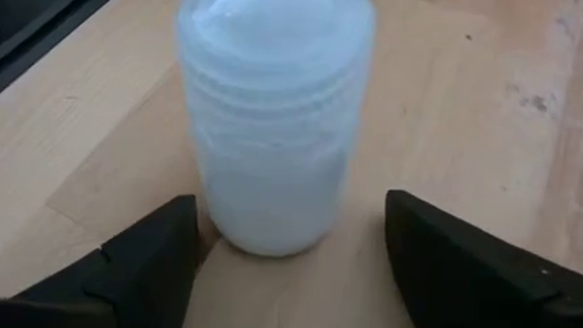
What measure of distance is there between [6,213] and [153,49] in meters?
0.06

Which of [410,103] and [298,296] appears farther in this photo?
[410,103]

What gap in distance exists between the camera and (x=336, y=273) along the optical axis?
9.5 centimetres

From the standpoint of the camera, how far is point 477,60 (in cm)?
12.7

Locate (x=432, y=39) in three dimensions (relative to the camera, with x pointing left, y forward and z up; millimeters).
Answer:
(-41, 131, 37)

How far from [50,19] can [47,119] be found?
4.3 cm

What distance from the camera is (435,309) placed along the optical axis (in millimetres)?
86

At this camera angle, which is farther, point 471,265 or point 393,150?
point 393,150

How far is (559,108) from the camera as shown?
11.6 centimetres

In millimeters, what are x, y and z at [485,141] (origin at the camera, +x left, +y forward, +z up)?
(-47, 110, 6)

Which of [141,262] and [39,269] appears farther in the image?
[39,269]

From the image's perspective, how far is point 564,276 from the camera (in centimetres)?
6.9

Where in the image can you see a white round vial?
[274, 108]

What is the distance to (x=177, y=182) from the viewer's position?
0.10 m

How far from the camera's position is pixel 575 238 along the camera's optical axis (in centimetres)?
9.8

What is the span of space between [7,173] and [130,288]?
0.207 ft

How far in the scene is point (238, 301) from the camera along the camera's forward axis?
0.296ft

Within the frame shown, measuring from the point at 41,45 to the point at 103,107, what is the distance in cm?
3.9
